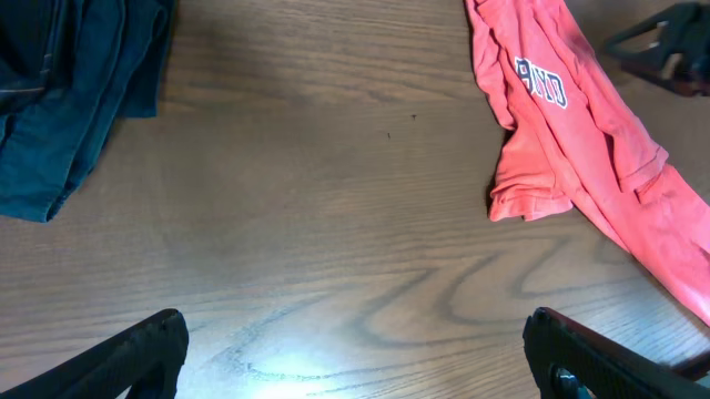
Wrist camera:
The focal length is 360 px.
From the jaws, how far left or right is the navy cloth @ x=104, y=42, in meters? Answer in JSON. Positive means right.
Answer: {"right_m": -0.173}
Does the TCP fall short of the navy cloth @ x=104, y=42 after 0.4 metres along its heading? Answer in JSON.
Answer: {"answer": false}
